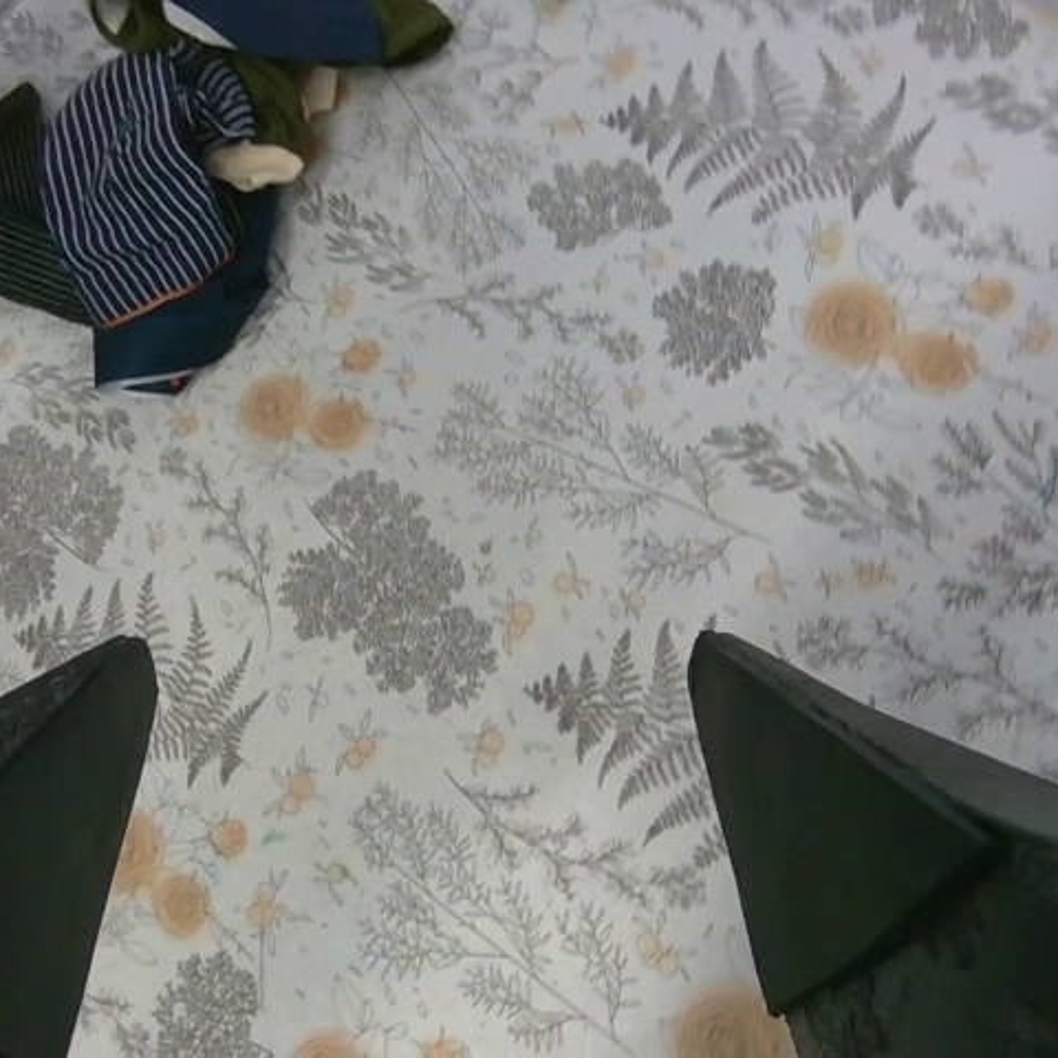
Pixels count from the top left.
Let me know whether the fabric at x=159, y=109 exceeds 9 centimetres in width.
Answer: Yes
What's the range from the camera to the fabric at x=159, y=109? Tell me briefly.
Answer: Close to 46.8 centimetres.
